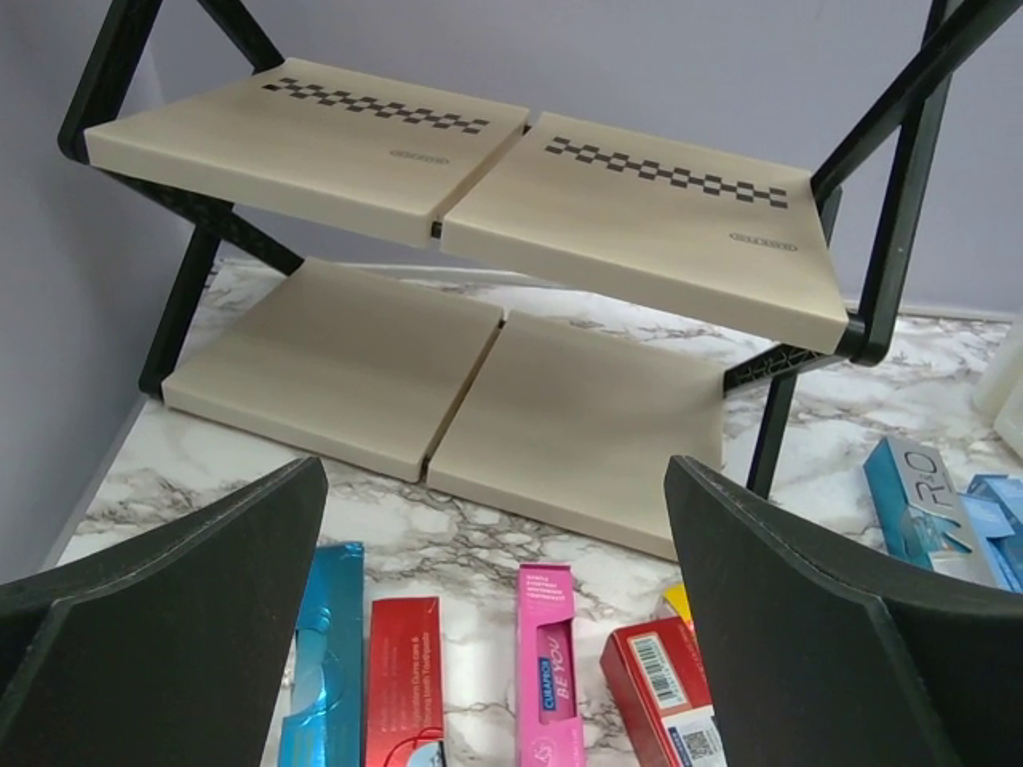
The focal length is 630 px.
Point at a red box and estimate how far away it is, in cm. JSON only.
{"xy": [403, 679], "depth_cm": 34.1}
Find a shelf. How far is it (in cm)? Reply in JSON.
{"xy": [480, 176], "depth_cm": 42.9}
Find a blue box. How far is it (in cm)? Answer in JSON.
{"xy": [326, 655], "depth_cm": 34.5}
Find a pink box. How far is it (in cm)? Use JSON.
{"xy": [549, 662], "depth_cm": 37.9}
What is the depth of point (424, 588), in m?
0.437
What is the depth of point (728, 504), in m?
0.106
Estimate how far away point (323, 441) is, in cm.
50.5
